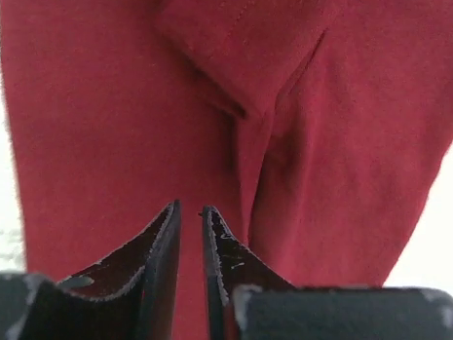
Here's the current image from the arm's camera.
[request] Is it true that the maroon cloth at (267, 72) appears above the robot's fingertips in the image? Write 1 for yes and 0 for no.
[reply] 1
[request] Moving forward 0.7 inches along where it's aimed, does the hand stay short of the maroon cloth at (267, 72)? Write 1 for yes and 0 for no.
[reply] 1
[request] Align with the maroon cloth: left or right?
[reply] Right
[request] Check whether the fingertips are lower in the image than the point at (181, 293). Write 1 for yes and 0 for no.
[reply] 0
